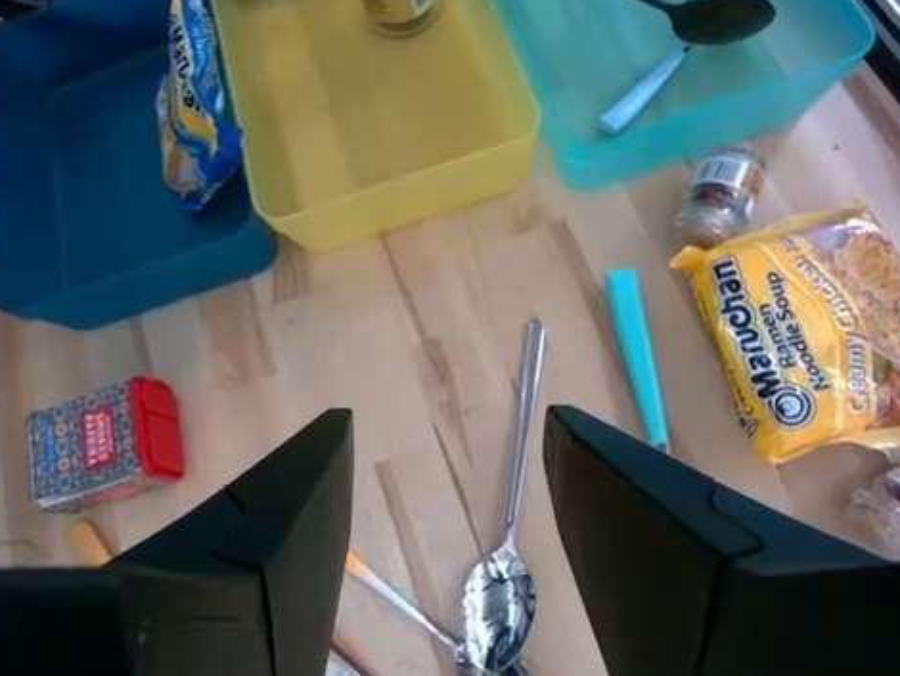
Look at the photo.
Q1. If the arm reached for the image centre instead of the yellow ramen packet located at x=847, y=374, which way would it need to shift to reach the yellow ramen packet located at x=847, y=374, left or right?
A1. Right

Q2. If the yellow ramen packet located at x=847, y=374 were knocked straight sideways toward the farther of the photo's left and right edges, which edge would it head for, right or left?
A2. Left

